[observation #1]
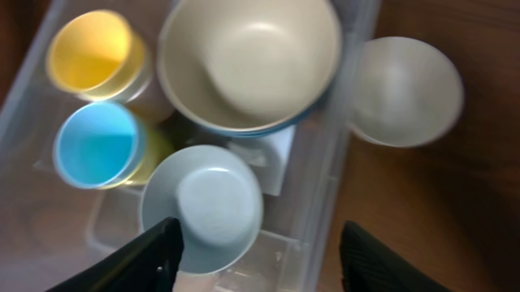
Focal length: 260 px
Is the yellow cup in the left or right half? left
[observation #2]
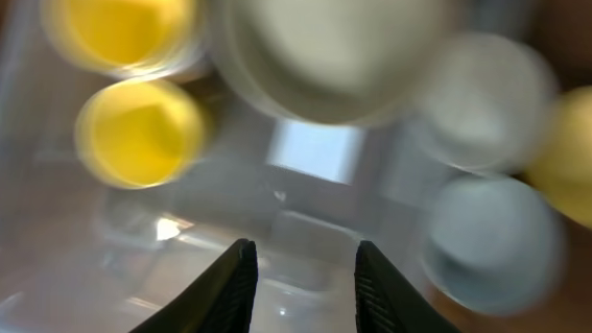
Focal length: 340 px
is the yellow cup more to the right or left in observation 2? right
